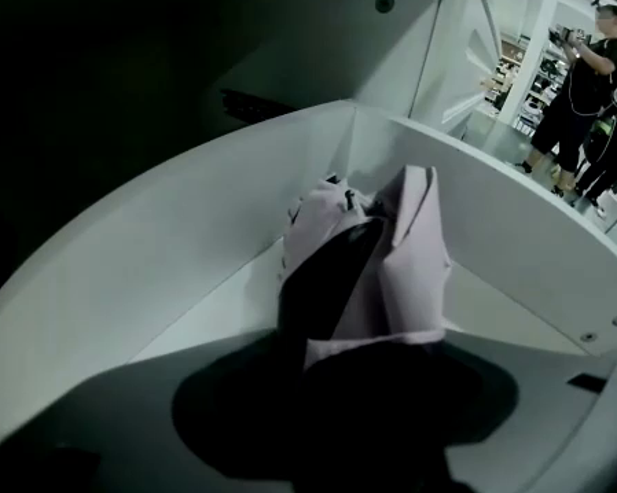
Range to the point at (285, 131) in centimeters? Answer in JSON.
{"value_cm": 10.5}
depth from camera for the point at (197, 297)
Give it in centimeters. Answer in JSON.
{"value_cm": 12.3}
Taking depth into account, what's the distance between the point at (197, 297) and the point at (503, 199) in centimeters? Answer in JSON.
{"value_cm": 19.1}
What's the distance from my viewpoint to the point at (461, 320) in centimeters? Answer in JSON.
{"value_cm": 10.9}
